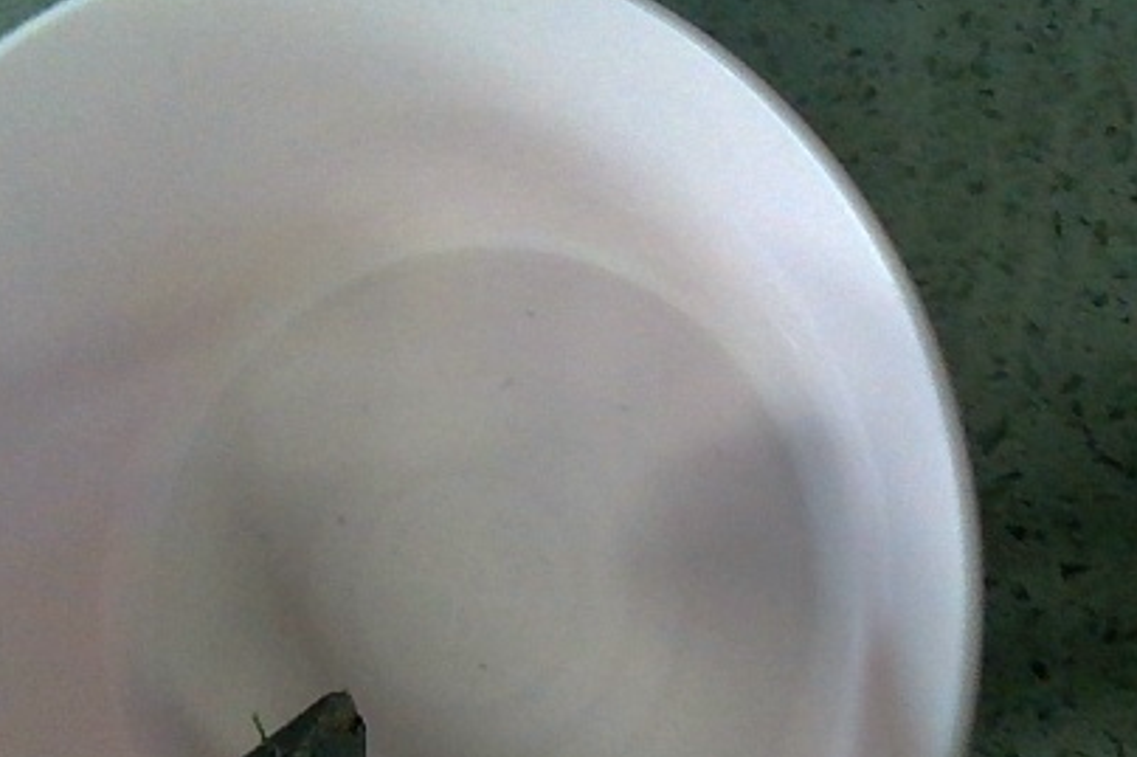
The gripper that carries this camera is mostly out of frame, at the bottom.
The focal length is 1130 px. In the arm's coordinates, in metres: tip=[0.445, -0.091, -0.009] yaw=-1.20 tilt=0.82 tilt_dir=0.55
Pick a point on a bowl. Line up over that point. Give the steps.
Bowl: at (175, 209)
Spot straight below the gripper: (843, 739)
Offset right in the picture ≈ -0.072 m
Offset up in the picture ≈ 0.056 m
Picture right, in the arm's axes = (cos(yaw), sin(yaw)) = (cos(-1.20), sin(-1.20)) = (0.362, -0.932)
Picture up, in the arm's axes = (-sin(yaw), cos(yaw)) = (0.932, 0.362)
Move = offset right × picture right + offset up × picture up = -0.072 × (0.362, -0.932) + 0.056 × (0.932, 0.362) = (0.026, 0.087) m
New position = tip + move = (0.445, -0.091) + (0.026, 0.087) = (0.471, -0.004) m
Length of the move = √(0.026² + 0.087²) = 0.091 m
Lined up to begin with (within 0.02 m)? 0.091 ≥ 0.02, so no
